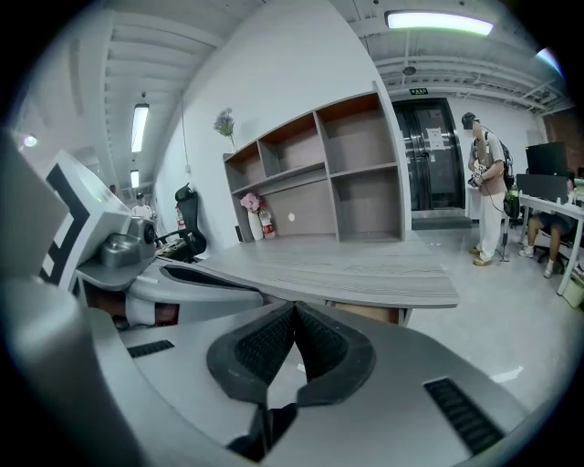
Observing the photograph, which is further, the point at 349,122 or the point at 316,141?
the point at 316,141

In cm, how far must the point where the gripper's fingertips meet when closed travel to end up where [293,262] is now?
37.0

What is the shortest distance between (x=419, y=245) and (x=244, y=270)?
2.024ft

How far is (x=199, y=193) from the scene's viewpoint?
135.0 centimetres

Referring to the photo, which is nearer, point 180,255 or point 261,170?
point 261,170

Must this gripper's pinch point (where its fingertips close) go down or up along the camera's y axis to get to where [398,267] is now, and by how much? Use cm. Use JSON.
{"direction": "down", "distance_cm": 3.4}

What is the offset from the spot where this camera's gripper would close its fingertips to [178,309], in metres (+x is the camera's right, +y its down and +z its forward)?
(-0.060, -0.009, -0.047)

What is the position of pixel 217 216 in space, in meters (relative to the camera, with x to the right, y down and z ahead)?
(-0.764, -0.169, 1.265)

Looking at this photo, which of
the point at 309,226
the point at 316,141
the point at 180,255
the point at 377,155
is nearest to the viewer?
the point at 377,155

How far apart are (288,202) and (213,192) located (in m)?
0.89

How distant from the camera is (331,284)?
31.0 centimetres

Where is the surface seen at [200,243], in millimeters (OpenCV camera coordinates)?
(-1066, 108, 1384)

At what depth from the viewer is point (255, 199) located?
823mm

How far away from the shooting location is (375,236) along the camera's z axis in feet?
1.74

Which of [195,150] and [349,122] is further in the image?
[195,150]

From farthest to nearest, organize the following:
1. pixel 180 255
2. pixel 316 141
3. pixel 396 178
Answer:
pixel 180 255 → pixel 316 141 → pixel 396 178

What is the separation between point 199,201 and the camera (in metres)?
1.39

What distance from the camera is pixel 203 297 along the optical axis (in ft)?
0.23

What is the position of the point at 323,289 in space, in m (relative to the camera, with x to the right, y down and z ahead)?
(0.067, 0.129, 0.299)

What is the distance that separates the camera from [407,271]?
0.893ft

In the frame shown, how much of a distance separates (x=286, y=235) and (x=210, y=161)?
1037mm

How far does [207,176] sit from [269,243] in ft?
3.43

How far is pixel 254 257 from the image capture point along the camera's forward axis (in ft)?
1.95

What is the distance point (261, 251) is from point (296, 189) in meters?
0.38

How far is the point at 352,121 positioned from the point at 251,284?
0.77m

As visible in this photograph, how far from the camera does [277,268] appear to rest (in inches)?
17.64

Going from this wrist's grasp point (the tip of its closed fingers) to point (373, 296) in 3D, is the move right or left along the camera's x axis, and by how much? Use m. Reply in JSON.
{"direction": "right", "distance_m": 0.163}
